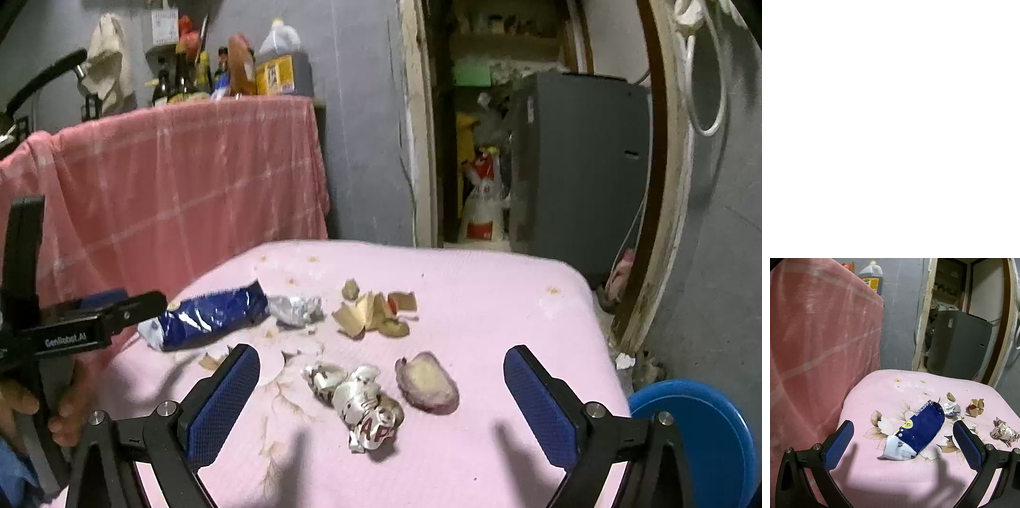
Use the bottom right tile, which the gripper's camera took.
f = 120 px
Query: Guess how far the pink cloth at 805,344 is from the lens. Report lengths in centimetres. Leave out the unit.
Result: 9.3
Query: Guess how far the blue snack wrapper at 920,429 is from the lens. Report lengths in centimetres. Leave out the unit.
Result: 13.9
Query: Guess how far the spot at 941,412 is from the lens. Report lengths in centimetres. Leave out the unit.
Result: 18.1
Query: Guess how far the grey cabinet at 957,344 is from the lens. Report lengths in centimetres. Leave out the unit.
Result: 96.3
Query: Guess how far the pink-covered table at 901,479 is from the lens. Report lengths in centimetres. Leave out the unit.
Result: 9.9
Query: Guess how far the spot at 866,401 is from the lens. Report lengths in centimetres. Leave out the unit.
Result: 21.2
